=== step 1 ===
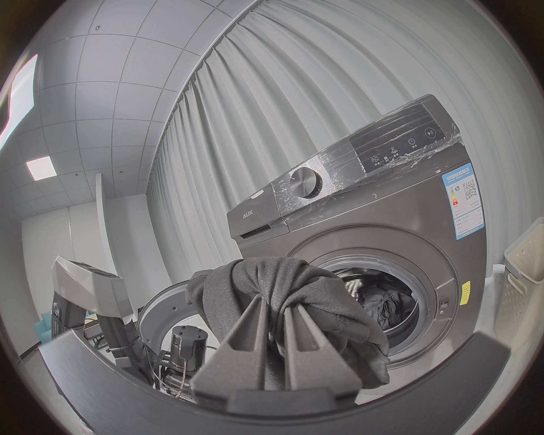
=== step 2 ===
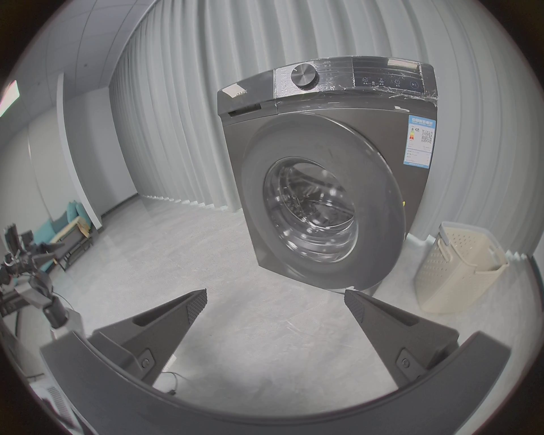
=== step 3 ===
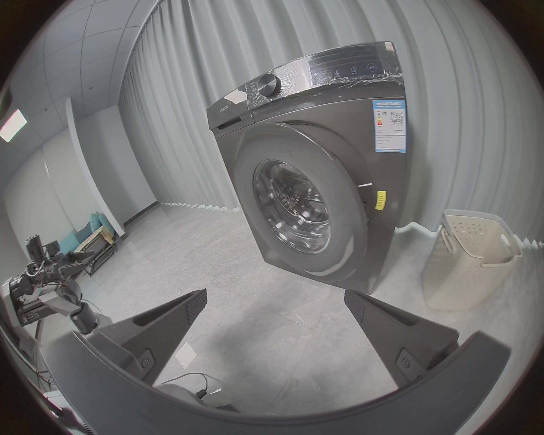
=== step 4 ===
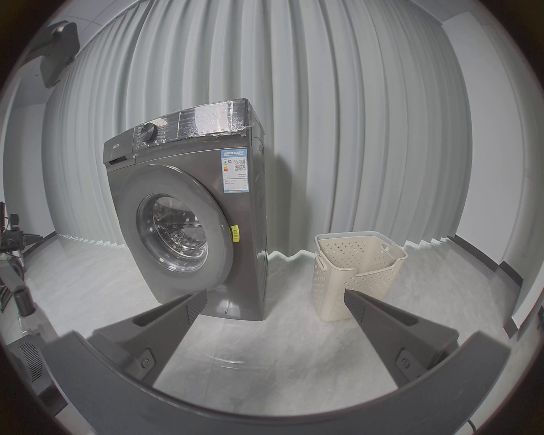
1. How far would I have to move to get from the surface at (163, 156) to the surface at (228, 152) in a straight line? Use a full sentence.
The straight-line distance between the surface at (163, 156) and the surface at (228, 152) is 198 mm.
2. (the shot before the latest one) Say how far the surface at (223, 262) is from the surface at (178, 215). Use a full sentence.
Between the surface at (223, 262) and the surface at (178, 215), the distance is 1565 mm.
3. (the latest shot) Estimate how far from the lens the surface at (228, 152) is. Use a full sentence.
The z-distance from the camera to the surface at (228, 152) is 335 mm.
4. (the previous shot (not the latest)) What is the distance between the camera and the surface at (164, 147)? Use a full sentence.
The range from the camera to the surface at (164, 147) is 1643 mm.
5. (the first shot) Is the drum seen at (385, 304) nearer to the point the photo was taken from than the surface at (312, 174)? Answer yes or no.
No.
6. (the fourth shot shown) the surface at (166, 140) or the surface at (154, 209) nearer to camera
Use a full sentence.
Of the surface at (166, 140) and the surface at (154, 209), nearest the camera position is the surface at (166, 140).
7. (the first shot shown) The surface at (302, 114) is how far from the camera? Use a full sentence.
The z-distance from the camera to the surface at (302, 114) is 752 mm.
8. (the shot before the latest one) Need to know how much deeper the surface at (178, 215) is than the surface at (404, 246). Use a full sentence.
The additional distance from the camera to the surface at (178, 215), beyond the surface at (404, 246), is 1349 mm.
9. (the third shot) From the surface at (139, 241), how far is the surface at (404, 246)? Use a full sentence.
From the surface at (139, 241) to the surface at (404, 246) it is 2893 mm.
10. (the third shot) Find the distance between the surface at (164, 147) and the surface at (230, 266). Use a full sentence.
The distance of the surface at (164, 147) from the surface at (230, 266) is about 1932 mm.
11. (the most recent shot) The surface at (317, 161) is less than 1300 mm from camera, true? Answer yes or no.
Yes.
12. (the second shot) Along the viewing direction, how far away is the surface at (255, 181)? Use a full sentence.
Seen from the camera, the surface at (255, 181) lies at a depth of 496 mm.
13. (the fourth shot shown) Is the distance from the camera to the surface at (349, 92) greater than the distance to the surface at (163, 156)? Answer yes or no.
Yes.
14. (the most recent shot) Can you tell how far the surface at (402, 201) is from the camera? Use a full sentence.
As far as I can tell, the surface at (402, 201) is 906 mm from the camera.
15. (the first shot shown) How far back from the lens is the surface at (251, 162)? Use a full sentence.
The surface at (251, 162) lies at roughly 1022 mm from the camera.
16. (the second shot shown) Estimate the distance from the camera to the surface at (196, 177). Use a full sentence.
The distance between the lens and the surface at (196, 177) is 1418 mm.
